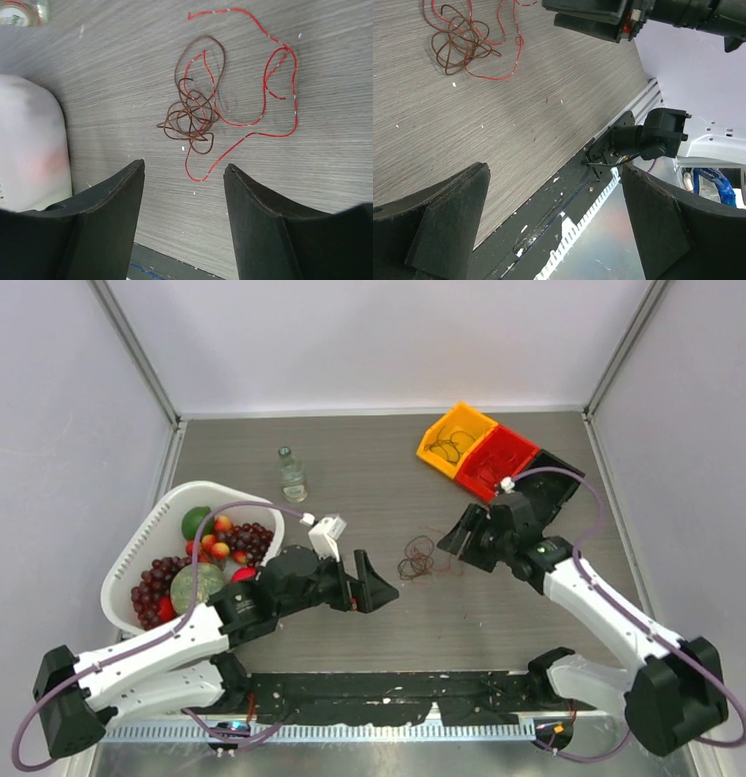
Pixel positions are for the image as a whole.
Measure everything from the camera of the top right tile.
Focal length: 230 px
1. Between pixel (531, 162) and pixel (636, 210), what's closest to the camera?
Pixel (636, 210)
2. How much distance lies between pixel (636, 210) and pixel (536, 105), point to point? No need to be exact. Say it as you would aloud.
Twenty-eight centimetres
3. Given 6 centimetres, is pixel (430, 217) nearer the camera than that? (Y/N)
N
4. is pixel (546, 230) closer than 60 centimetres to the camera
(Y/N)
Y
